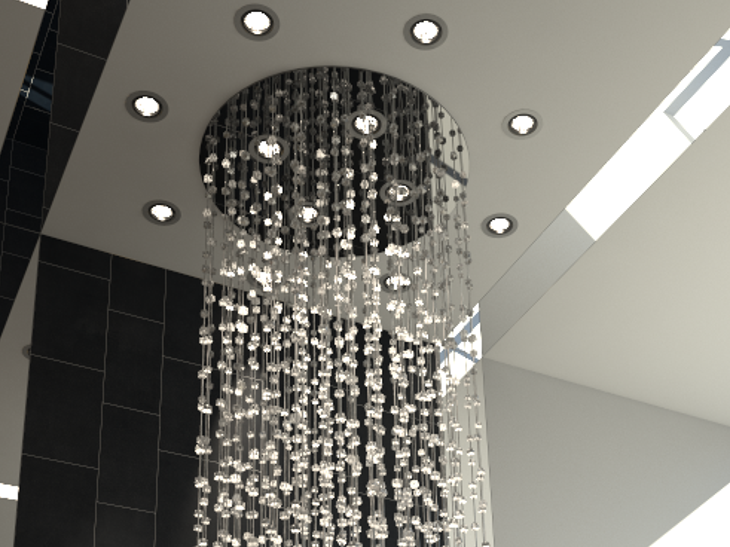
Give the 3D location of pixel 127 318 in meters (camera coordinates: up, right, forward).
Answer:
(-0.25, -1.23, 6.95)

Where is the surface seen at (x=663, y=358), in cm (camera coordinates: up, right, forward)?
(-50, 184, 798)

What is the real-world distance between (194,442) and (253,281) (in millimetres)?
1064

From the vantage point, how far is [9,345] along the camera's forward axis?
21.5 feet

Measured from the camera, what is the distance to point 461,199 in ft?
22.4

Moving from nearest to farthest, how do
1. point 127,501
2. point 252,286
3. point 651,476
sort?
point 127,501 < point 252,286 < point 651,476

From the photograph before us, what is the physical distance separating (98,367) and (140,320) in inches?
15.8

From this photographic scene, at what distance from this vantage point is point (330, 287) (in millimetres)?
6860

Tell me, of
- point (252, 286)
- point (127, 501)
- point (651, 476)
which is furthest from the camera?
point (651, 476)

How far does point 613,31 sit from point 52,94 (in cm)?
249

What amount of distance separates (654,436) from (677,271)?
141 centimetres

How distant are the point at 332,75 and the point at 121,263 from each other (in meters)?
1.70

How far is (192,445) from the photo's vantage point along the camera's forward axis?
668 centimetres

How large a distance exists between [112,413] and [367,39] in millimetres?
2174

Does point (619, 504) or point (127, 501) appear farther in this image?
point (619, 504)

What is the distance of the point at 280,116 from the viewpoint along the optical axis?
636 cm

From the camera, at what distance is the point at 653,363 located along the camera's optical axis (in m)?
8.02

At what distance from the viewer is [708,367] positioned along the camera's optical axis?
807 centimetres

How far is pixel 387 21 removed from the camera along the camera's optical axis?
594 cm

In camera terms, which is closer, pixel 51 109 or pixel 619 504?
pixel 51 109

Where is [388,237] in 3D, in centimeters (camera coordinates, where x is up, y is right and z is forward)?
(16, 12, 657)

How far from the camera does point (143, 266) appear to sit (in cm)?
719

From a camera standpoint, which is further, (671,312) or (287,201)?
(671,312)
